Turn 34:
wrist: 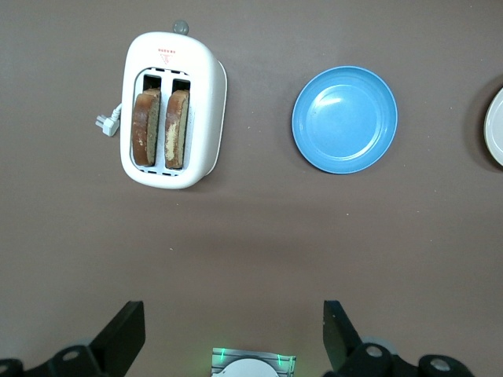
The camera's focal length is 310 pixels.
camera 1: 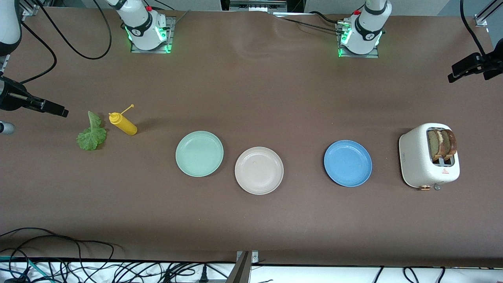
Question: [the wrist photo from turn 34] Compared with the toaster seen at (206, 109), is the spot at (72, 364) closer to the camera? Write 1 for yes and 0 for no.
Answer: 1

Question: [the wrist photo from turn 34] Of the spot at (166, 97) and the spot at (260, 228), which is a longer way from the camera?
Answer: the spot at (260, 228)

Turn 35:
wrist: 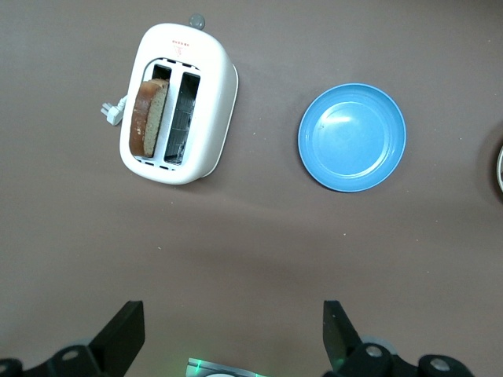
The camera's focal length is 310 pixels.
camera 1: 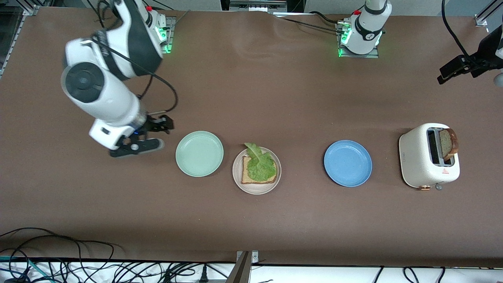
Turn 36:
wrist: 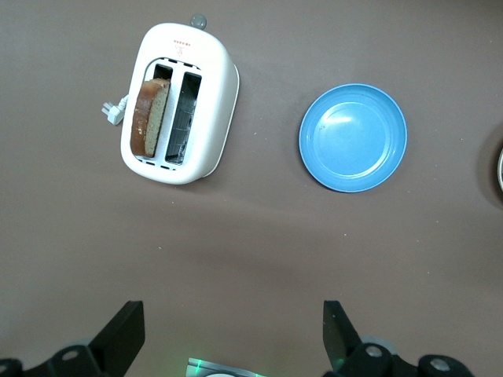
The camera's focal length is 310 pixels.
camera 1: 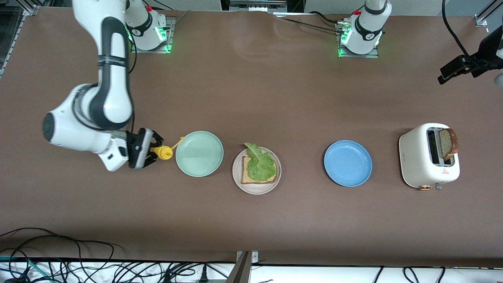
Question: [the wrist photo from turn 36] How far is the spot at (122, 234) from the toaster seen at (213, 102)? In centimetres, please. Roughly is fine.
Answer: 37cm

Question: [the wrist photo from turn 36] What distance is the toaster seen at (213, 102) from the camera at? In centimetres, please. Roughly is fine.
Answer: 42cm

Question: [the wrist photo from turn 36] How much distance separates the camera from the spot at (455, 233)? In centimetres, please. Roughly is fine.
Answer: 60cm

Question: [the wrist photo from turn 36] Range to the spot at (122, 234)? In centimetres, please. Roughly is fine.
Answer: 63cm

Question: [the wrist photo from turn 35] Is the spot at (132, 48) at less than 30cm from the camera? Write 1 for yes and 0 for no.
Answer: 0

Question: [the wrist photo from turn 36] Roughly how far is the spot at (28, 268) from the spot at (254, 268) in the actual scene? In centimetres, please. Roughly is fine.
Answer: 49cm

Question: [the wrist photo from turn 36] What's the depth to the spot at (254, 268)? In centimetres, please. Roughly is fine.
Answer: 63cm

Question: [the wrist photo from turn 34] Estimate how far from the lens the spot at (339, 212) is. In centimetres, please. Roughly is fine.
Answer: 63cm

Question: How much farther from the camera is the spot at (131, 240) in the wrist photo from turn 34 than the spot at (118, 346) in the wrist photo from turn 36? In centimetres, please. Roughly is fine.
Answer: 53cm

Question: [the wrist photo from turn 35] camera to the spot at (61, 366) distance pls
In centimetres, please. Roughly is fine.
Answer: 10cm

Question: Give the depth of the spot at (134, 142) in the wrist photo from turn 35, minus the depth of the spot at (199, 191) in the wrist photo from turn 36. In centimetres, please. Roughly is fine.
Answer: -21cm

